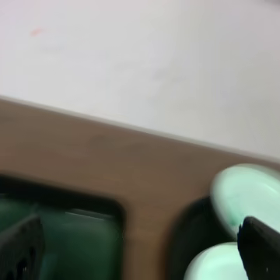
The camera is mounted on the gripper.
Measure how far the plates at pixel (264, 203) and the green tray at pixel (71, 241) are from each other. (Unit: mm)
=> 326 mm
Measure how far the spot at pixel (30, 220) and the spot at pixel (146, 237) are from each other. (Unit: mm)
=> 269 mm
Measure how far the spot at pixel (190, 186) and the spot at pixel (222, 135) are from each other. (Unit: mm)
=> 240 mm
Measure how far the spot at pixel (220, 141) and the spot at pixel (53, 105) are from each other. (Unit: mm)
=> 427 mm
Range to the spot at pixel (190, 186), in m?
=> 0.469 m
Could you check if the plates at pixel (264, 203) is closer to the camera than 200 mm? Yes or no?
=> no
